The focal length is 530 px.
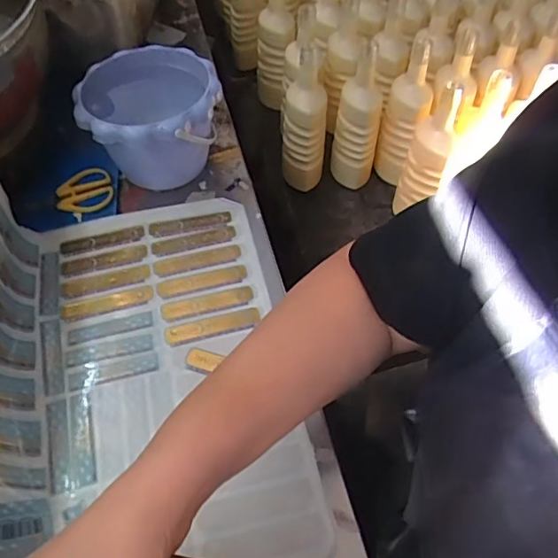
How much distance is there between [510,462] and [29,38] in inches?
20.90

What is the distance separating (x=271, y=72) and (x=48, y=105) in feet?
1.627

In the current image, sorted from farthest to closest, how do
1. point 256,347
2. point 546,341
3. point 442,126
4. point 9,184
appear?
point 442,126
point 9,184
point 256,347
point 546,341

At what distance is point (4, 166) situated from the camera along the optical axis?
1.954 feet

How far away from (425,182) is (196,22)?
1.462ft

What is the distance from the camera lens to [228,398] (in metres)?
0.309

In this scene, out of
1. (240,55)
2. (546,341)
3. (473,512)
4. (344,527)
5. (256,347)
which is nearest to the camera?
(546,341)

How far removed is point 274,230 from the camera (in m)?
0.952

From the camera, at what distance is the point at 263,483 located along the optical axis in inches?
17.29

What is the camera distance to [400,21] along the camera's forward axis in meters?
0.989

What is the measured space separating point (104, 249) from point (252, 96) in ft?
2.188

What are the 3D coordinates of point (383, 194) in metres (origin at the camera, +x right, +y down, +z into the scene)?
(0.191, -0.154, 0.970)

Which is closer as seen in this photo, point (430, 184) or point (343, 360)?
point (343, 360)

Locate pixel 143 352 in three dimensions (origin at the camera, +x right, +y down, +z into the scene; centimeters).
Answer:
(-13.1, 7.1, 51.6)

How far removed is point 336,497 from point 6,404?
29.3cm

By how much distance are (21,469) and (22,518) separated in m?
0.038

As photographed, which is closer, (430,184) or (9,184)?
(9,184)

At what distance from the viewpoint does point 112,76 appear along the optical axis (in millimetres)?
615

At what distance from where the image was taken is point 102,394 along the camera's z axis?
1.604ft

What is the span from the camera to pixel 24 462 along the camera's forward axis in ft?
1.452

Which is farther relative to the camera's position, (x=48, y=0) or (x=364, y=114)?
(x=364, y=114)

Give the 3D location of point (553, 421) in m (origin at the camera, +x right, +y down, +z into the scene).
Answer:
(0.128, 0.067, 0.250)

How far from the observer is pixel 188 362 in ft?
1.657
